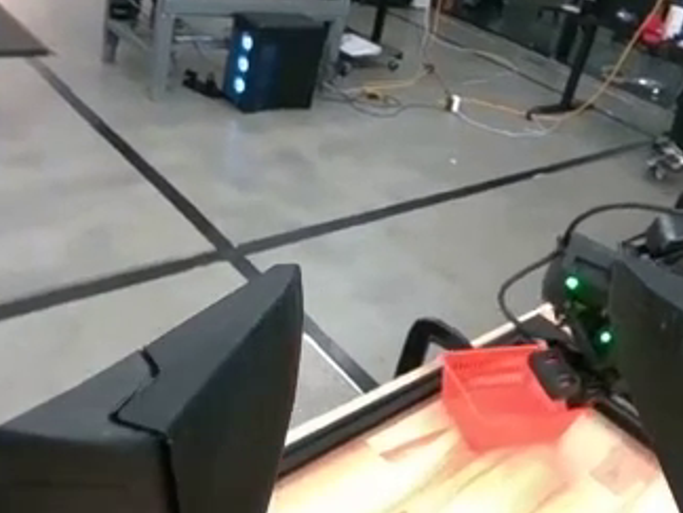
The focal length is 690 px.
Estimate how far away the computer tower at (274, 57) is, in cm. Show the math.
Real size: about 53.7 cm
Opposite edges: (265, 108), (282, 15)
Size in the image = sqrt((282 - 265)^2 + (108 - 15)^2) = 95 px
Depth = focal length * real size / size in the image = 690 * 53.7 / 95 = 390.0 cm
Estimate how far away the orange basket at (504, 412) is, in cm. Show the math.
Real size: about 11.3 cm
Opposite edges: (502, 349), (514, 443)
Size in the image = sqrt((514 - 502)^2 + (443 - 349)^2) = 95 px
Depth = focal length * real size / size in the image = 690 * 11.3 / 95 = 82.1 cm
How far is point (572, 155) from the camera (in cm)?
456.7
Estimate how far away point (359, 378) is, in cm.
216.8
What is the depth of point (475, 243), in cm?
315.6
